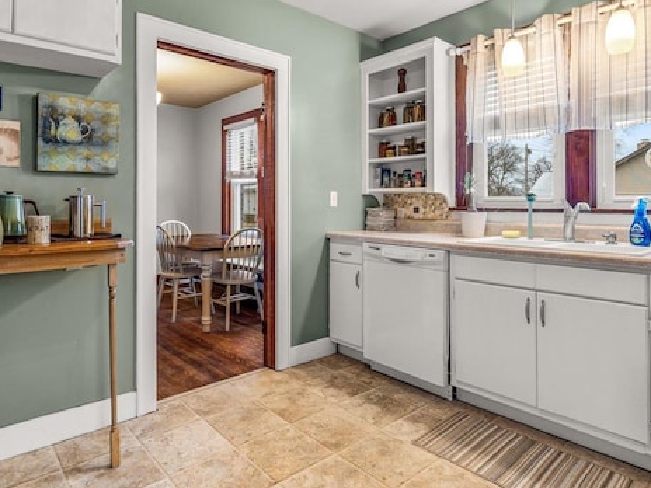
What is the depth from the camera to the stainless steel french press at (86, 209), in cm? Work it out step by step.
Edge pixels: (81, 187), (81, 238)
Real span across the view: about 23.7 cm
Span in the image = 238 - 187 = 51 px
Focal length: about 450 px
Depth = focal length * real span / span in the image = 450 * 23.7 / 51 = 209.1 cm
